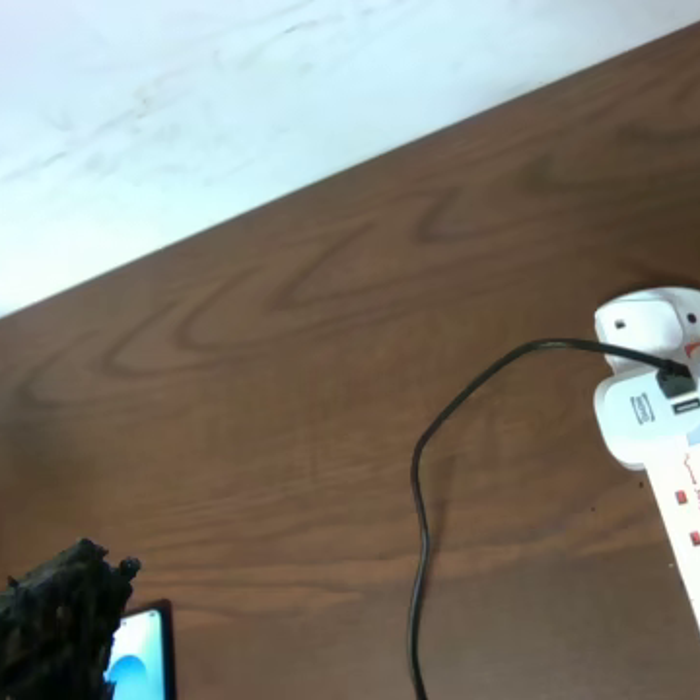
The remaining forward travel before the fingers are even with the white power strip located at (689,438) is 203 mm.
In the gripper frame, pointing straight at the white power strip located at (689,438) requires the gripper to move down.
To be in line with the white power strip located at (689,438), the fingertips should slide 145 mm right.
